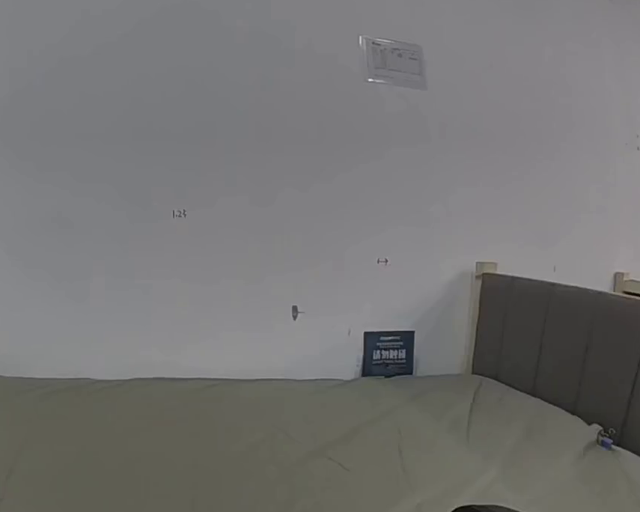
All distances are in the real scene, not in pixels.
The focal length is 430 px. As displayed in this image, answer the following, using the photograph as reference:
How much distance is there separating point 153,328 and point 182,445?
0.514 metres

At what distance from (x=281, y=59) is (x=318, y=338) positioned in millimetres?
845

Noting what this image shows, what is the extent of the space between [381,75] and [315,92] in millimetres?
234

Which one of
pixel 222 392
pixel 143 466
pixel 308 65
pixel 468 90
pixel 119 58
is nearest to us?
pixel 143 466

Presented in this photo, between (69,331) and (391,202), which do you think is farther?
(391,202)

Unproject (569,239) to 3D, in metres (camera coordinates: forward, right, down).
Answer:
(1.522, 0.982, -0.086)

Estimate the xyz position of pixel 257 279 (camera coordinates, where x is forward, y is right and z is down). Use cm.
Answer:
(120.7, -17.9, 6.7)

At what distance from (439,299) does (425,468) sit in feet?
2.481

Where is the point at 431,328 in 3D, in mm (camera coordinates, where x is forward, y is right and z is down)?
(1361, 368, 223)

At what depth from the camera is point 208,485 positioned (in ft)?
1.871

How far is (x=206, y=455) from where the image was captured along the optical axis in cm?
66.5

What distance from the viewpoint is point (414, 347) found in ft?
4.415

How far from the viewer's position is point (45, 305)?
3.407 ft

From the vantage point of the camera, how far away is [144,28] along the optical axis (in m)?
1.104

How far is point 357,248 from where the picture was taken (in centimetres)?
128.5

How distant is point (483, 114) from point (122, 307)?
133.7cm

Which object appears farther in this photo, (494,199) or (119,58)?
(494,199)

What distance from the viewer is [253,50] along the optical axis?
1193 millimetres

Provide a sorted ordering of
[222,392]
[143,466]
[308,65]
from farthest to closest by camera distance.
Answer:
1. [308,65]
2. [222,392]
3. [143,466]

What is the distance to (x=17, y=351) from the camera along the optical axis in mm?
1013

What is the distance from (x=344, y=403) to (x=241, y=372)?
0.369 m

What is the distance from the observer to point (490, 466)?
0.669 meters
